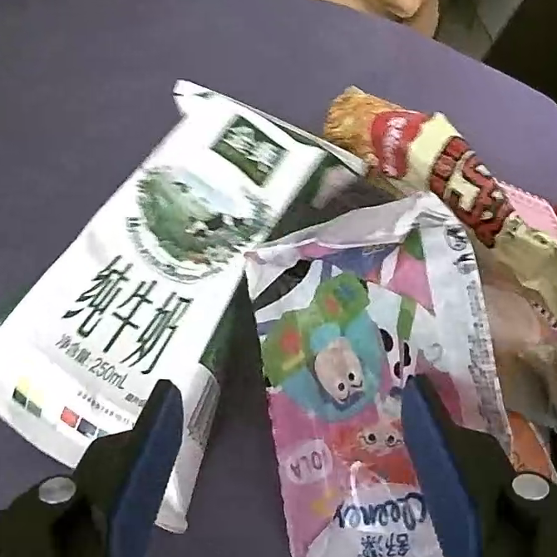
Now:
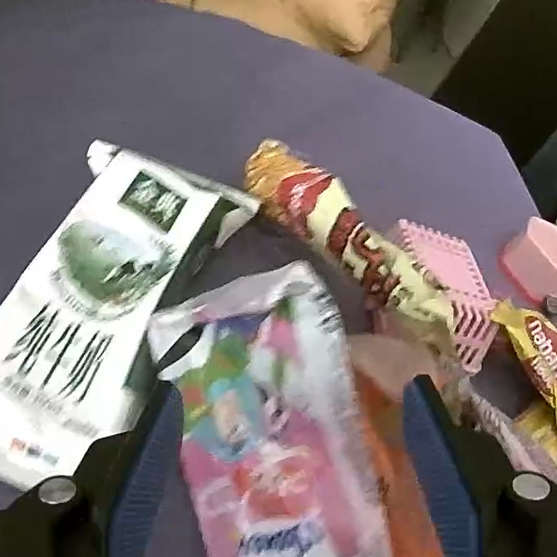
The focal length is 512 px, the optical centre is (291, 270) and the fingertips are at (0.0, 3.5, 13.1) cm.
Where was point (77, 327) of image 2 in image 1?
[152, 284]
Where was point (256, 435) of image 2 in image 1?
[373, 389]
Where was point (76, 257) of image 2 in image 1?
[156, 204]
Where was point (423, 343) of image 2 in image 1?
[522, 291]
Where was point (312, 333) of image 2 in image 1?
[446, 273]
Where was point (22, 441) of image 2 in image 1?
[74, 412]
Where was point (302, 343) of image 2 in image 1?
[434, 284]
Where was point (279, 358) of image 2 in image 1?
[406, 301]
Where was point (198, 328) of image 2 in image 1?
[303, 265]
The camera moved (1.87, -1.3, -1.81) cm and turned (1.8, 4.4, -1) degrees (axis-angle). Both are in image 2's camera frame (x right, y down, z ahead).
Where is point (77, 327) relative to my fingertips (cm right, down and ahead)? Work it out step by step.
In image 1: (152, 284)
Lens distortion: too large to triangulate
Depth ≈ 16.3 cm
Right of the camera ≈ -7.3 cm
Down from the camera ≈ 1.9 cm
Offset = (right, down, depth) - fingertips = (-7.3, 1.9, 16.3) - (0.0, 3.5, 13.1) = (-7.3, -1.6, 3.2) cm
Would closing now pinch that exact spot? no
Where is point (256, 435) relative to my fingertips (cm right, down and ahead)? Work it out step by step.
In image 1: (373, 389)
Lens distortion: small
With the camera's turn undone = (373, 389) rotated by (-1.8, -4.4, 1) degrees = (331, 406)
Parallax in x = 331 - 256 = 75 px
Pixels from centre = 331 - 291 = 40 px
Depth = (focal length × move right - pixels from centre × move ahead) / parallax = (512 × 1.87 - 40 × (-1.81)) / 75 = (957.44 - (-72.4)) / 75 = 1029.84 / 75 = 13.7 cm
Right of the camera ≈ -1.0 cm
Down from the camera ≈ 4.6 cm
Offset = (right, down, depth) - fingertips = (-1.0, 4.6, 13.7) - (0.0, 3.5, 13.1) = (-1.0, 1.1, 0.6) cm
Would closing now pinch that exact spot? maybe
